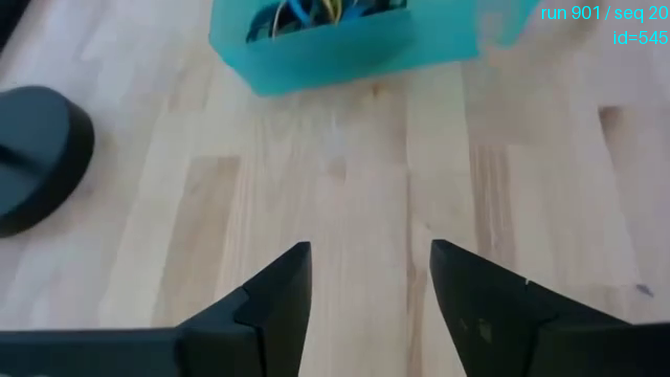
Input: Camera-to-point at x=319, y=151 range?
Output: 11.0 inches.
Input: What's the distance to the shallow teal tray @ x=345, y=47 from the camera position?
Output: 10.4 inches.
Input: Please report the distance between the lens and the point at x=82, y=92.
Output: 14.2 inches.
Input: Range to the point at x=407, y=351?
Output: 8.4 inches.
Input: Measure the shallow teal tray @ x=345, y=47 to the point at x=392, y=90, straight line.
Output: 2.1 inches.
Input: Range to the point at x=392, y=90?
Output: 11.4 inches.
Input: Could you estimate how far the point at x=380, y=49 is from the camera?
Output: 10.7 inches.
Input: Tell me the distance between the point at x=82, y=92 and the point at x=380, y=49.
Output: 12.7 inches.
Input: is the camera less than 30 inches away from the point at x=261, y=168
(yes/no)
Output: Yes.
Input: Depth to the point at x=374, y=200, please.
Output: 10.1 inches.
